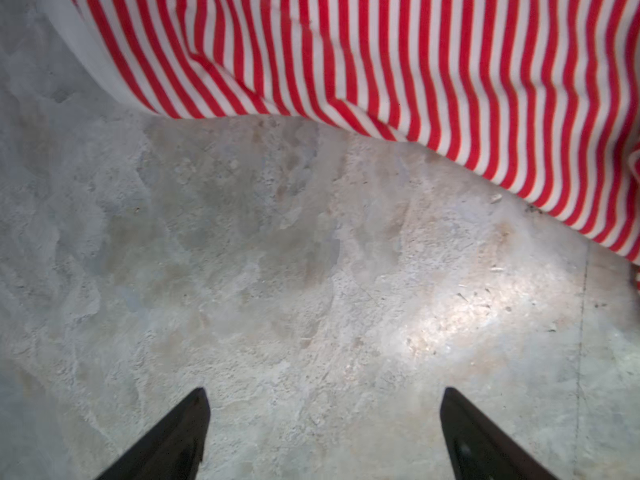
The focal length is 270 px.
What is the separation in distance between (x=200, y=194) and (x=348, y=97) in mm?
102

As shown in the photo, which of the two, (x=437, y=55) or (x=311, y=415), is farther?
(x=311, y=415)

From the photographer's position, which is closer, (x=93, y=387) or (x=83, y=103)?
(x=83, y=103)

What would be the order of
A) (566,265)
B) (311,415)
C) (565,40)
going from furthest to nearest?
(311,415)
(566,265)
(565,40)

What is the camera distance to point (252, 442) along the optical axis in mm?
193

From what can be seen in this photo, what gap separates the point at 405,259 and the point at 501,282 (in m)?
0.058

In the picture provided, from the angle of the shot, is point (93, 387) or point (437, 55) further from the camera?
point (93, 387)

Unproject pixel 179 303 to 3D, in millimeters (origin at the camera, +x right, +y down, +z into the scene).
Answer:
(-93, 40, 180)

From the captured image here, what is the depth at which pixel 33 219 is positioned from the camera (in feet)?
0.592

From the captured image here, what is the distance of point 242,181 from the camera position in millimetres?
163

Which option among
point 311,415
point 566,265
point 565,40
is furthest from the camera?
point 311,415

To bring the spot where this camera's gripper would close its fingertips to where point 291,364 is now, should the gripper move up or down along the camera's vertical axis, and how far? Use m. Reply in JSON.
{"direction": "down", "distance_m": 0.025}

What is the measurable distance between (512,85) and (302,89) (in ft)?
0.358

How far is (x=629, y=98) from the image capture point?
13.2 cm

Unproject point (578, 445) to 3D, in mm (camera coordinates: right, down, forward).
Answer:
(168, 125, 169)

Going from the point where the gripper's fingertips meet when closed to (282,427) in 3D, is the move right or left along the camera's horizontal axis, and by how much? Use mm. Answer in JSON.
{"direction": "left", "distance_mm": 28}

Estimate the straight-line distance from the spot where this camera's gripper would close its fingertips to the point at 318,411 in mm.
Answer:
107

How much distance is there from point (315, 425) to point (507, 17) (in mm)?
248

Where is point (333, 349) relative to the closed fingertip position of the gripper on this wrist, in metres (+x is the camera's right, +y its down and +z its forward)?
(0.008, 0.014, 0.082)

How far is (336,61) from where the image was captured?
0.144 metres

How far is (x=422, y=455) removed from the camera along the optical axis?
18.1cm

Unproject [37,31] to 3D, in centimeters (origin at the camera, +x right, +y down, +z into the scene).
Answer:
(-16.2, -11.2, 16.0)

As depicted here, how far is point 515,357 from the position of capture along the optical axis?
16.3 cm

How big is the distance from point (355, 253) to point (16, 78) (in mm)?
225

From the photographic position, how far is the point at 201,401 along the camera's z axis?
87 mm

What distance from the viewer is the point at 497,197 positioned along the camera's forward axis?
5.91 inches

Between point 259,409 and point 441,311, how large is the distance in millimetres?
139
